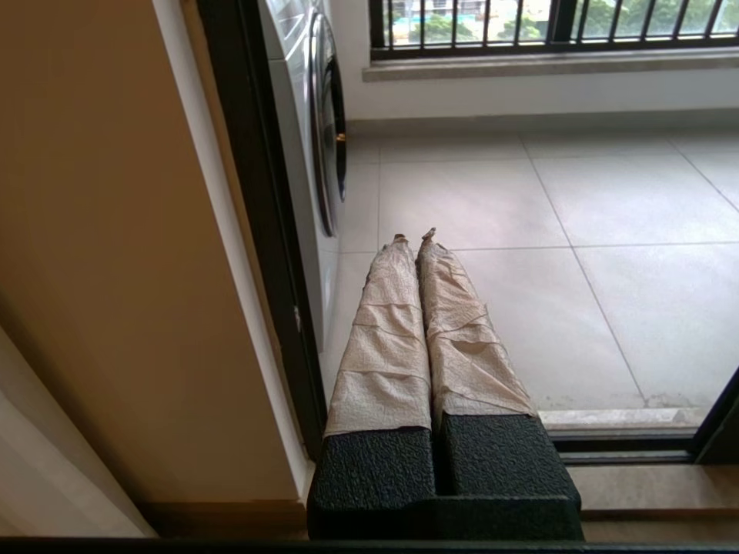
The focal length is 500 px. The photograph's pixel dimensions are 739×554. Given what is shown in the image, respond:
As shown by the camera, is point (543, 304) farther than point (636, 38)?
No

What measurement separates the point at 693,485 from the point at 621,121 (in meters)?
1.655

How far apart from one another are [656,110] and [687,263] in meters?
0.950

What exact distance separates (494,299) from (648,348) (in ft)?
1.282

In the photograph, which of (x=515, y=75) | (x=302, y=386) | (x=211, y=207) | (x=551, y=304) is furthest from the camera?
(x=515, y=75)

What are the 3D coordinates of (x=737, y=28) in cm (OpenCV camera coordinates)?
(146.7, -99.2, 201.9)

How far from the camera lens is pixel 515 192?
1808 millimetres

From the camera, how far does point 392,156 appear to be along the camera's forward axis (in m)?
2.069

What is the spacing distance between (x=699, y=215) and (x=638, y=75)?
700 mm

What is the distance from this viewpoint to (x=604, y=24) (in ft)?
6.649

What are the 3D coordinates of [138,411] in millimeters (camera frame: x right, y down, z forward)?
(-327, 190, 708)

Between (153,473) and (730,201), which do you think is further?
(730,201)

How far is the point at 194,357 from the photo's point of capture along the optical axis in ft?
2.070

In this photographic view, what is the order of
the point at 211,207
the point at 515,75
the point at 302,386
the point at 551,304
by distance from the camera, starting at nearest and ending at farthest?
the point at 211,207, the point at 302,386, the point at 551,304, the point at 515,75

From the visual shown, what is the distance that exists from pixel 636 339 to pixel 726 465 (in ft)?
1.145

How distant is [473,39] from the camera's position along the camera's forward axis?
2.084m

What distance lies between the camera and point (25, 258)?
535 mm

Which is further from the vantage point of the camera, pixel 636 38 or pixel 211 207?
pixel 636 38

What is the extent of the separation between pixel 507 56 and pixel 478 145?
37.0cm

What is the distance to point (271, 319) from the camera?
0.701 metres

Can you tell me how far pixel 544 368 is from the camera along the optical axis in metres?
1.189

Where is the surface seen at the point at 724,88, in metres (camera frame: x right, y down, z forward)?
(1.430, -0.758, 2.036)

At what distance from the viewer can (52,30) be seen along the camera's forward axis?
390 millimetres
